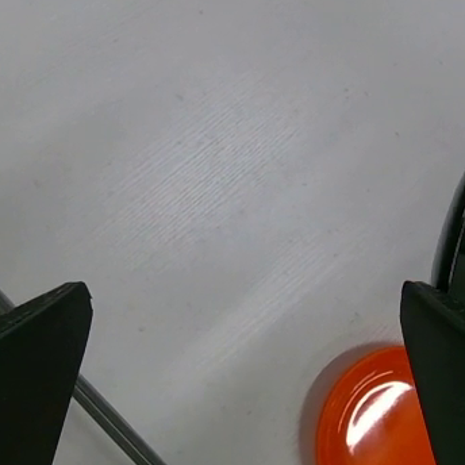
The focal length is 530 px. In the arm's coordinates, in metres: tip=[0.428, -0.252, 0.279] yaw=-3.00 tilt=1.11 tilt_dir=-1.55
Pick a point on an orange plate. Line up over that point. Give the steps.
Orange plate: at (373, 454)
Spot straight below the gripper: (175, 326)
Offset right in the image ≈ 0.155 m
Offset up in the image ≈ -0.098 m
Image right, in the arm's axes = (cos(yaw), sin(yaw)) = (cos(-3.00), sin(-3.00)) = (-0.990, -0.141)
Image up, in the arm's axes = (-sin(yaw), cos(yaw)) = (0.141, -0.990)
Move = offset right · image right + offset up · image up = 0.155 · (-0.990, -0.141) + (-0.098) · (0.141, -0.990) = (-0.167, 0.075) m
New position = tip + move = (0.428, -0.252) + (-0.167, 0.075) = (0.261, -0.177) m
Distance to move = √((-0.167)² + 0.075²) = 0.183 m
Lined up already (within 0.02 m)? 0.183 ≥ 0.02, so no
